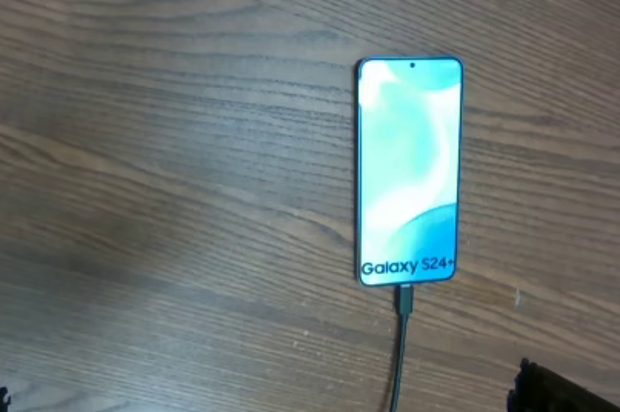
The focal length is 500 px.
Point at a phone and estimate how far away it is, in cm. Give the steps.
Position in the image: (408, 86)
Endpoints: (410, 57), (410, 283)
Size in the image = 283 - 57 = 226 px
True size ≈ 15.7 cm
Distance = focal length * true size / size in the image = 500 * 15.7 / 226 = 34.7 cm
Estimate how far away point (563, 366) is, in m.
0.405
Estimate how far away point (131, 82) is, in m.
0.314
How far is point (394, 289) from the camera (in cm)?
36.8
